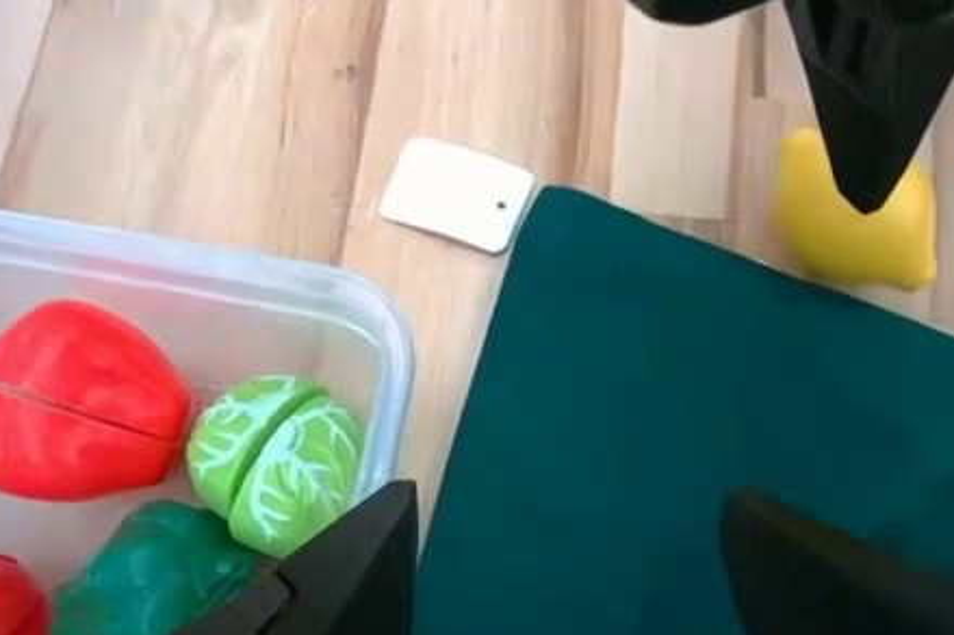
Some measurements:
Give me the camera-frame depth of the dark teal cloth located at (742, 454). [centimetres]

Approximately 22.6 cm

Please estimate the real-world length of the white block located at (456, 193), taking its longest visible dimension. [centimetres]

Approximately 5.3 cm

